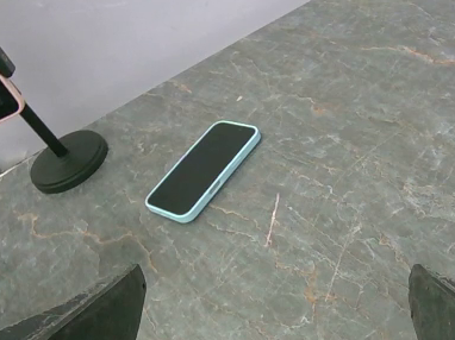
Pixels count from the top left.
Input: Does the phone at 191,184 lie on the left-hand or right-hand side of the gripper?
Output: Left.
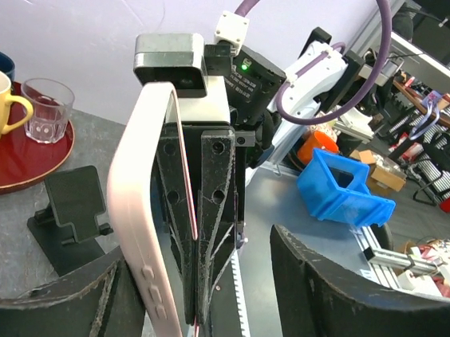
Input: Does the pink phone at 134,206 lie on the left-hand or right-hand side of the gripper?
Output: Left.
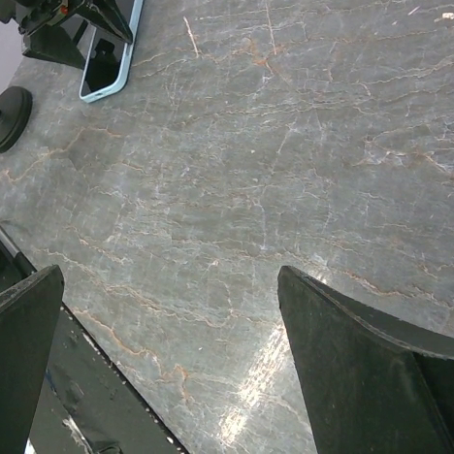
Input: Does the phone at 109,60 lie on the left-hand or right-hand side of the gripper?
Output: Left.
